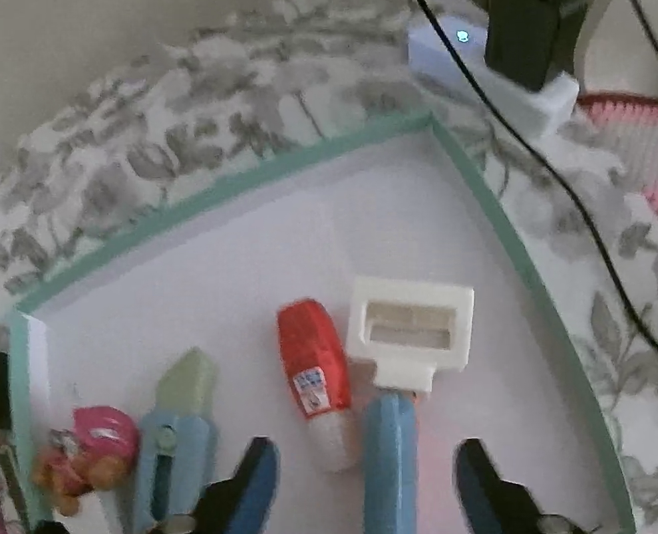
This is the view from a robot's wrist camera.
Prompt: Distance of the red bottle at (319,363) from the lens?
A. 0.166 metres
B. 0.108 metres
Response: A.

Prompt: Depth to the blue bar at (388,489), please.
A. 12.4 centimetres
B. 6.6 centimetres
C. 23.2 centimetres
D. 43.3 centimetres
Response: A.

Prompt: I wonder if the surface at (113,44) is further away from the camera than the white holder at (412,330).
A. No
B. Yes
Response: B.

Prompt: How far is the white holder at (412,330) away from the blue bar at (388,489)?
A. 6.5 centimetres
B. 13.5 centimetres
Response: A.

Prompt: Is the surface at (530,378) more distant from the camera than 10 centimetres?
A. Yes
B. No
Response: A.

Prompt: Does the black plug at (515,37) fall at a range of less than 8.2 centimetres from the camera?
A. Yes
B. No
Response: B.

